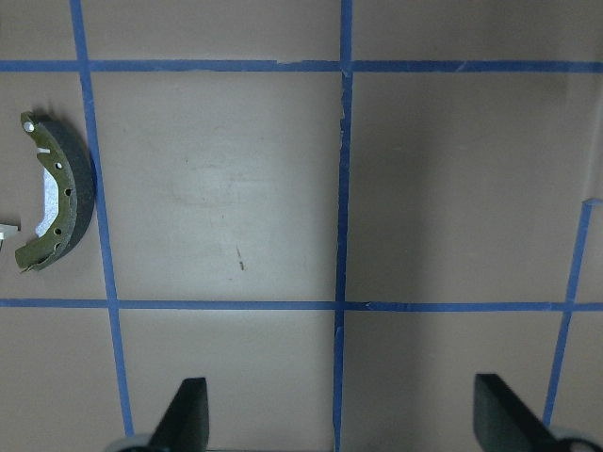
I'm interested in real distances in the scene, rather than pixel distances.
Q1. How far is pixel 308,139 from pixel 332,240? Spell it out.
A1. One hundred three millimetres.

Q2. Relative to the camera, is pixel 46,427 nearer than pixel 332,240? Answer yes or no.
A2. No.

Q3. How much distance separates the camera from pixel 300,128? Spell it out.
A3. Four hundred eleven millimetres.

